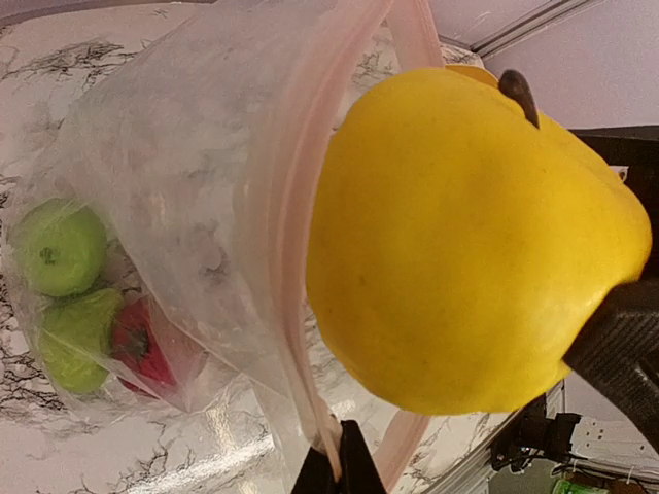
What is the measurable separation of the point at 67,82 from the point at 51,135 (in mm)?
59

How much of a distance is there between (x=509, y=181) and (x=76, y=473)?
14.94 inches

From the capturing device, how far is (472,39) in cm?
60.1

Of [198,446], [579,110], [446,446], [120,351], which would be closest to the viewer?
[120,351]

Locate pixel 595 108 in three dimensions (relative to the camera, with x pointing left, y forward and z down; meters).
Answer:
(-0.491, 0.491, -0.275)

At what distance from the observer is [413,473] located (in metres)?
0.406

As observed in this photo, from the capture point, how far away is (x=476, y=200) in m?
0.064

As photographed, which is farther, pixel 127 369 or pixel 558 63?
pixel 558 63

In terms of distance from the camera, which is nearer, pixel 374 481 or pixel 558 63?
pixel 374 481

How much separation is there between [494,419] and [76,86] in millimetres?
741

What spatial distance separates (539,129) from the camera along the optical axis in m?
0.069

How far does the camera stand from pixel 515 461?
0.521 meters

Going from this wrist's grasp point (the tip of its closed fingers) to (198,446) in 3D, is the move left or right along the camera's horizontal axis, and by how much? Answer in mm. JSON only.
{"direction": "left", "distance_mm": 132}

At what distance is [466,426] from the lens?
46.9cm

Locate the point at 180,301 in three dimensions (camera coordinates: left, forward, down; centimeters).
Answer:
(13.1, 27.1, 4.0)

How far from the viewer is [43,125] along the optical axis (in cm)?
23.3

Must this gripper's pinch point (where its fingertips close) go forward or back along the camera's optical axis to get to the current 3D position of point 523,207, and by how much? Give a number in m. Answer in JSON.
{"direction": "back", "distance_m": 0.033}

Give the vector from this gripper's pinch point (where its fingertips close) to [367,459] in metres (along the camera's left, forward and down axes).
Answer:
(-0.006, -0.023, -0.006)

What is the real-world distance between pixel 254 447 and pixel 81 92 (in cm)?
39.6

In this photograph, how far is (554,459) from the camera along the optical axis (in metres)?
0.447

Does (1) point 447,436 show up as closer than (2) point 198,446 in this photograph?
No

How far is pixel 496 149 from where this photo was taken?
6.3cm

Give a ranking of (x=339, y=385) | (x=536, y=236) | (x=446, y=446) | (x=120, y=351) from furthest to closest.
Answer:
(x=446, y=446), (x=339, y=385), (x=120, y=351), (x=536, y=236)

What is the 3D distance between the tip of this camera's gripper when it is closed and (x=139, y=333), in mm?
211

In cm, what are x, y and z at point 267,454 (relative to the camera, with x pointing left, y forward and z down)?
(7.0, 31.2, 20.6)

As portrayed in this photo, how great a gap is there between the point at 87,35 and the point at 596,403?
1.098 metres

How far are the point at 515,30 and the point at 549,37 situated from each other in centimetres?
7.3
